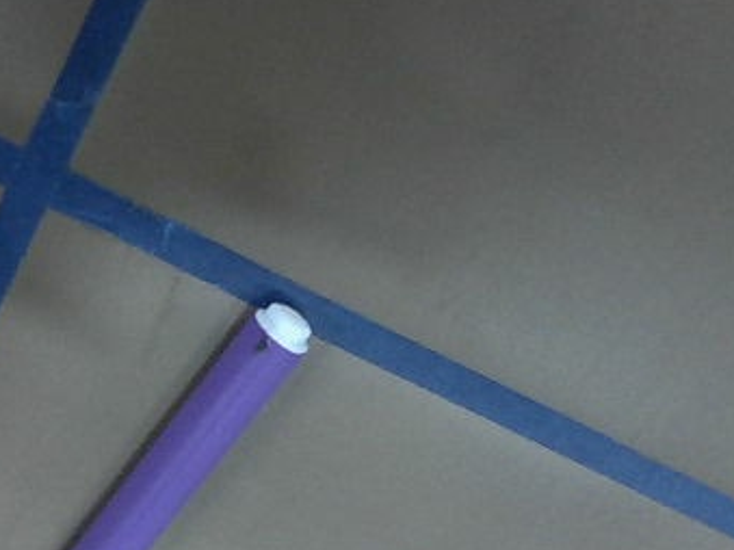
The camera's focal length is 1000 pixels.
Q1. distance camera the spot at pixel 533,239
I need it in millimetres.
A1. 247

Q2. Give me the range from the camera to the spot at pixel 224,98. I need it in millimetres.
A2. 226

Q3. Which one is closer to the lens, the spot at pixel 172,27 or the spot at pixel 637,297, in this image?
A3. spot at pixel 172,27

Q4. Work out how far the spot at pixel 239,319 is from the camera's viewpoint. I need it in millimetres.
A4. 240

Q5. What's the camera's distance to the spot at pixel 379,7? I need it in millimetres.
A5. 226

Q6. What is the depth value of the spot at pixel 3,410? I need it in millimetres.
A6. 237

